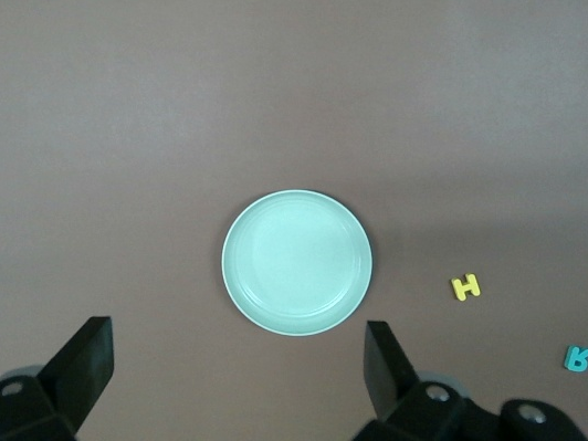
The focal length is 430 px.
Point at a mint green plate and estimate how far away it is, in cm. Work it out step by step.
Location: (296, 258)
Endpoints: (222, 263), (371, 263)
Size in pixels = 371 - 222 = 149 px
True size ≈ 19.9 cm
Depth = focal length * true size / size in pixels = 430 * 19.9 / 149 = 57.4 cm
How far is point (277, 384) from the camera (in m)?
0.61
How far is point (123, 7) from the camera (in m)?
0.57
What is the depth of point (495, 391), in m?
0.60
